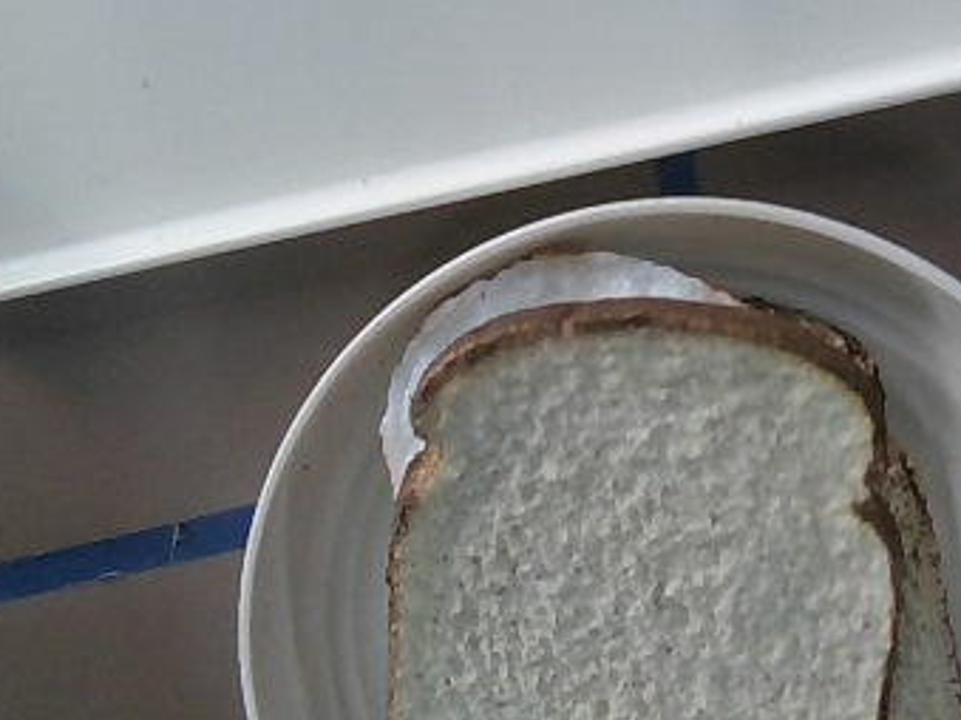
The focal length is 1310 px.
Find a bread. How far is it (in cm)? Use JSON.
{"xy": [644, 557], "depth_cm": 26.0}
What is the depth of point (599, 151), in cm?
28.7
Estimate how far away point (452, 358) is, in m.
0.251
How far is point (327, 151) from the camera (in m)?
0.300
